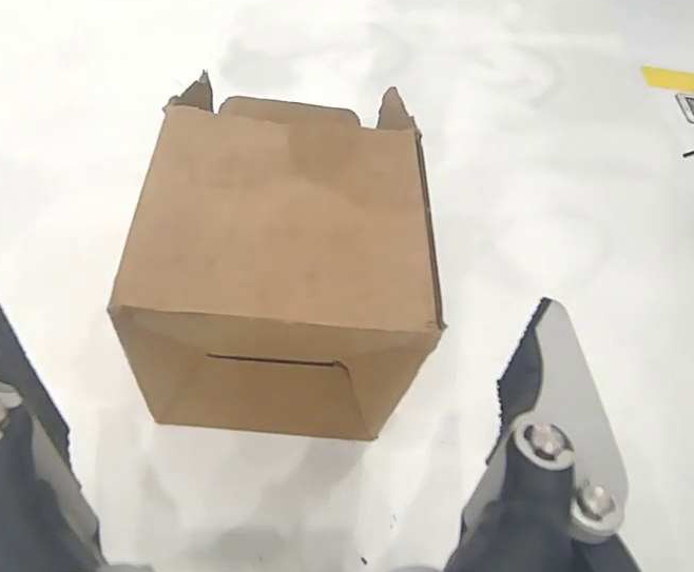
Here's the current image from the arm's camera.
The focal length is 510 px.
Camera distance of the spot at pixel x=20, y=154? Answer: About 24.3 cm.
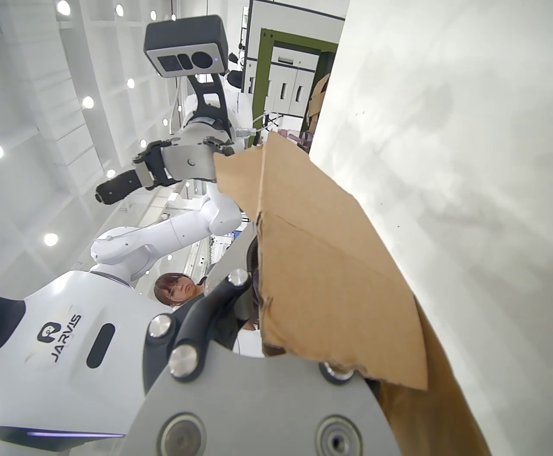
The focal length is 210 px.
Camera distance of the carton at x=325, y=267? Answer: About 7.8 cm.
